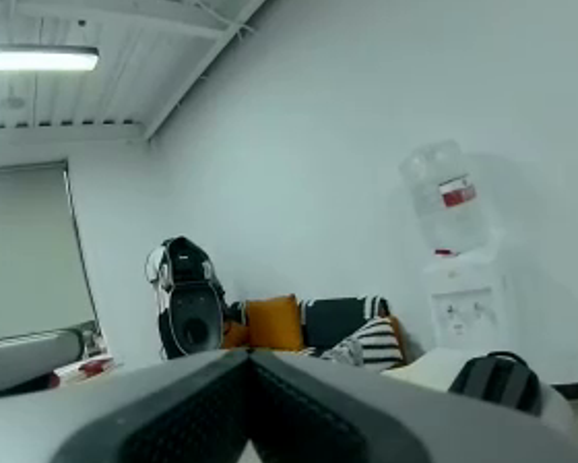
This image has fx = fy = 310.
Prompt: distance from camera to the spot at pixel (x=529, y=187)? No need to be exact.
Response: About 1.17 meters.

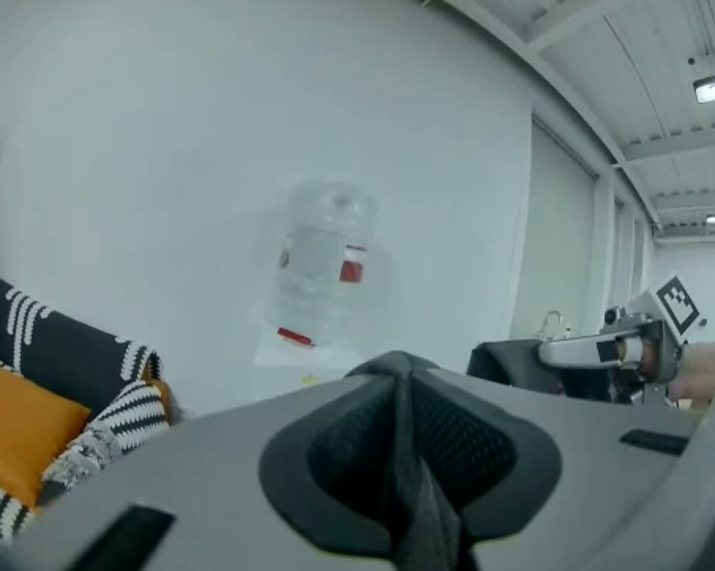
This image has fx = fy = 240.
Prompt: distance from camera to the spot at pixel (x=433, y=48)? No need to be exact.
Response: About 0.85 meters.

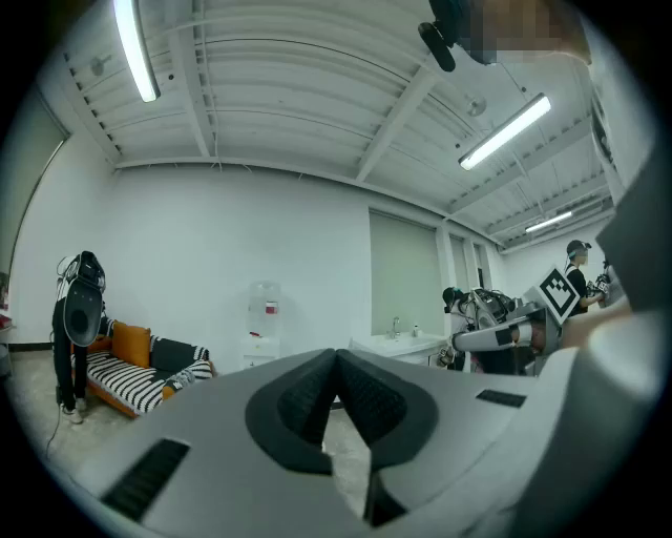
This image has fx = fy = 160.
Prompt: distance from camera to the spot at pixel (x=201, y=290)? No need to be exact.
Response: About 1.25 meters.

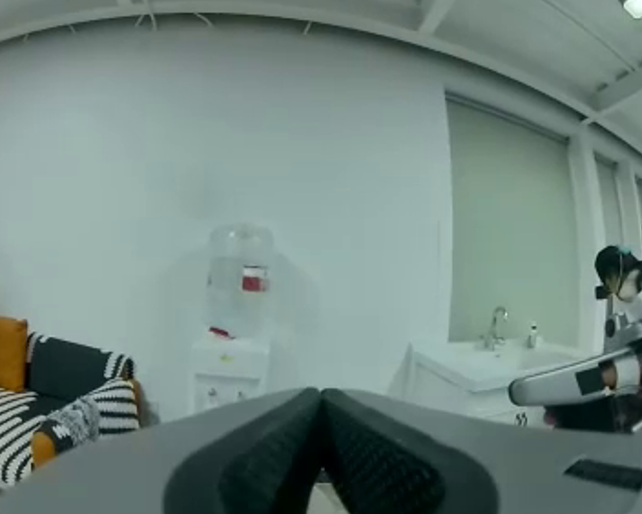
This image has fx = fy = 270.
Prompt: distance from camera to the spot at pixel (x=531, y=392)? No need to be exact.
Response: About 0.18 meters.

